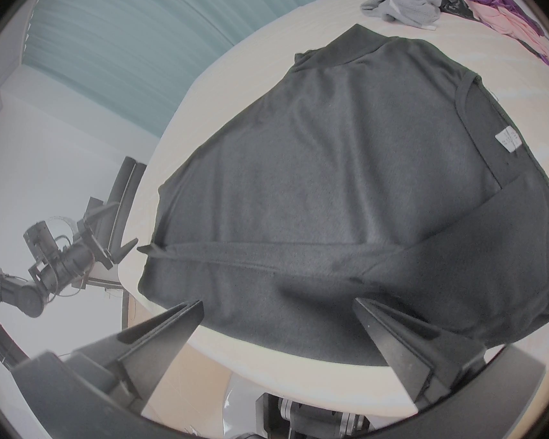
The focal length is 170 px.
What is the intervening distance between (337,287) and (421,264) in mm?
60

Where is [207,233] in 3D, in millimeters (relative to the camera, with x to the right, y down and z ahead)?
(-91, 18, 217)

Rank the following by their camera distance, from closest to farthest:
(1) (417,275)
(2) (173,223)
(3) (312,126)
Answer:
1. (1) (417,275)
2. (3) (312,126)
3. (2) (173,223)

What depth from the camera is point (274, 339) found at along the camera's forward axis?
0.123m

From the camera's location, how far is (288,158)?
0.567 feet

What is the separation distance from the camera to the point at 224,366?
5.96 inches

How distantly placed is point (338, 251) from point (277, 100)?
0.228 metres

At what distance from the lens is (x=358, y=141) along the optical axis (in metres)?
0.133

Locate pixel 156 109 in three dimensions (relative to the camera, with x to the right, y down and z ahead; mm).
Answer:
(-1418, -1325, 1506)

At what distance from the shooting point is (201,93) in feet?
1.908

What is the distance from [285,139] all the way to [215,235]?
145mm

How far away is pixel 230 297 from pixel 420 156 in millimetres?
218

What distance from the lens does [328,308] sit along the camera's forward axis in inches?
4.35

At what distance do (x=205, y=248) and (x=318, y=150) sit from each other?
180mm

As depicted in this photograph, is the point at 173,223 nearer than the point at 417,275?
No

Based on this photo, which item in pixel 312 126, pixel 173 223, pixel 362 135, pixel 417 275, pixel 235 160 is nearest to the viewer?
pixel 417 275

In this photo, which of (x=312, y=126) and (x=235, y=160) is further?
(x=235, y=160)

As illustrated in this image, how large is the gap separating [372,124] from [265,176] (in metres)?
0.122

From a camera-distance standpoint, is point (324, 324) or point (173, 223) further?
point (173, 223)

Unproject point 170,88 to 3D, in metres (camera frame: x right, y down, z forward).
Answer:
(-1.080, -1.365, 1.270)

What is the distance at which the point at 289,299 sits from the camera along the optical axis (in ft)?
0.424

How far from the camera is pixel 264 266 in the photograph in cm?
14.7

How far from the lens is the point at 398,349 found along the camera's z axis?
4.5 centimetres
